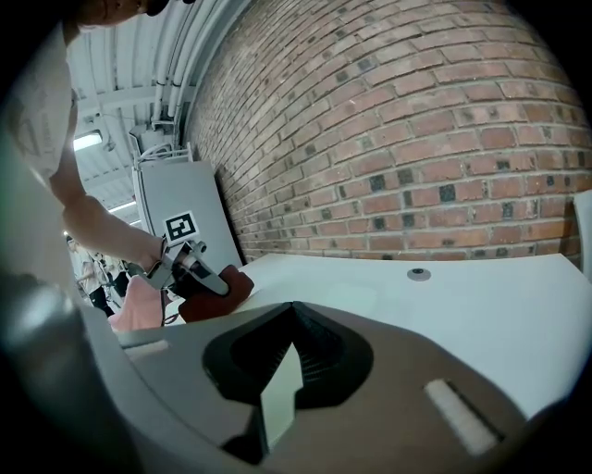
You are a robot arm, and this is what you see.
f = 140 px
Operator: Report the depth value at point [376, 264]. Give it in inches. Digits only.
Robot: 15.1
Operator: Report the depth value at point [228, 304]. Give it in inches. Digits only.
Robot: 9.7
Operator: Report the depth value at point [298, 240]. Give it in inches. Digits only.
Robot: 25.3
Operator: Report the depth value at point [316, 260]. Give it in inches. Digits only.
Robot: 21.5
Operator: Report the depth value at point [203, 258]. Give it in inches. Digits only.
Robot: 33.1
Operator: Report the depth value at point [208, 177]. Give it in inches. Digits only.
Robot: 35.4
